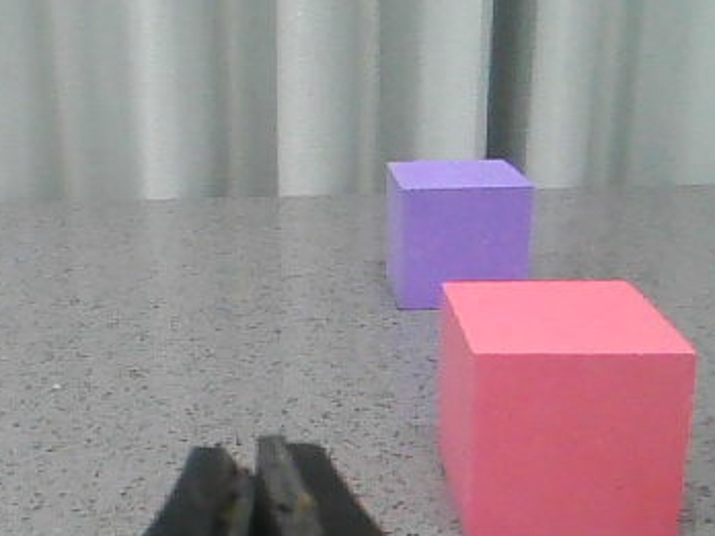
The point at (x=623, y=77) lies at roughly 73.6cm from the camera.
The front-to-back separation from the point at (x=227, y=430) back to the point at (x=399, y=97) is 35.1cm.
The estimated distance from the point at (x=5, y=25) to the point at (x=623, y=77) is 43.0cm.
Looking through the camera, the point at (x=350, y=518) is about 9.8cm away.
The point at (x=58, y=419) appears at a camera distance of 37.2cm.
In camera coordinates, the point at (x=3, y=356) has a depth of 42.9cm.
